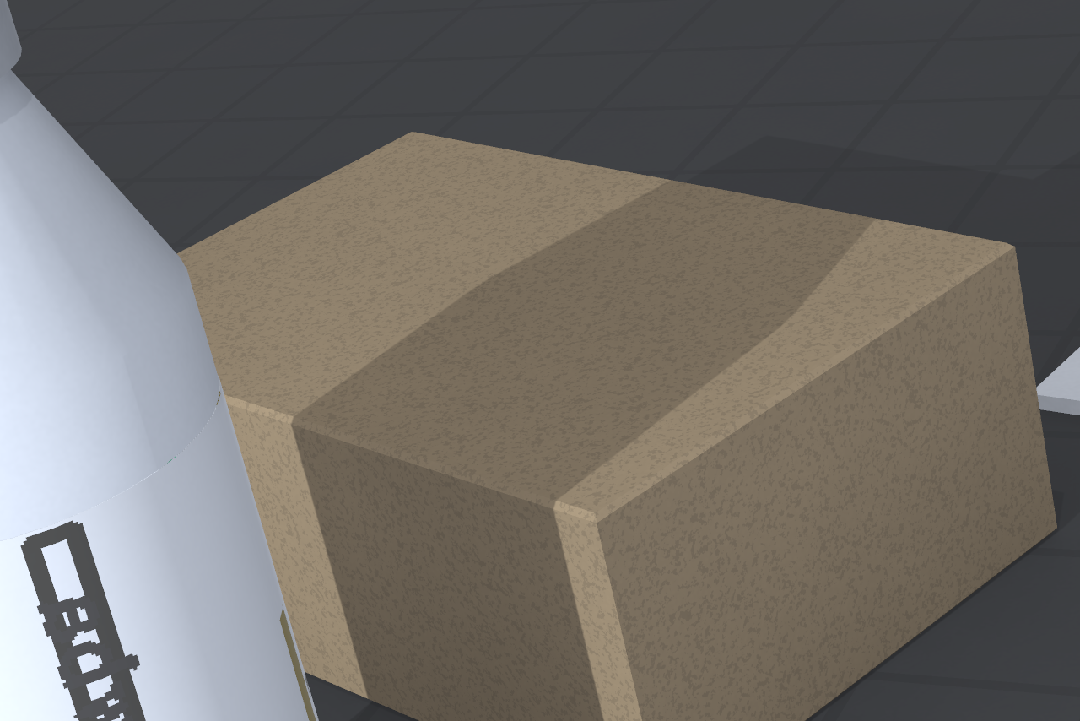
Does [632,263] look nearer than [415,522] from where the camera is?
No

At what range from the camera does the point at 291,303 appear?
42.0 centimetres

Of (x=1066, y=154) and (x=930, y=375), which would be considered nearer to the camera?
(x=930, y=375)

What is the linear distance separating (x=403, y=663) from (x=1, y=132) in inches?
5.06

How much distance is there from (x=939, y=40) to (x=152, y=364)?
34.3cm

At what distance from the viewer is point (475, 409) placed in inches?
14.69

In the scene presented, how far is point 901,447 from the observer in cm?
37.6

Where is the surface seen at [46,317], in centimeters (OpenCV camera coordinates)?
(-5.1, -0.4, 28.4)

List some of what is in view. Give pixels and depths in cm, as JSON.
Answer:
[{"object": "box", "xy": [615, 434], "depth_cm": 35.8}]

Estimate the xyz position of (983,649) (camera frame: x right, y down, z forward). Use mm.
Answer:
(61, 40, 381)

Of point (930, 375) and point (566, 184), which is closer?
point (930, 375)

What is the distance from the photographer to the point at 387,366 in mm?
392

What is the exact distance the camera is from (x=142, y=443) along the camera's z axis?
29.2 centimetres

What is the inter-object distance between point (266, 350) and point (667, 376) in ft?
0.224

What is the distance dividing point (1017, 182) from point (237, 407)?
192 millimetres

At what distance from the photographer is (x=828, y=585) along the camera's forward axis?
0.371m

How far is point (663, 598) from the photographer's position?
13.76 inches

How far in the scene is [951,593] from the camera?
39.0 cm
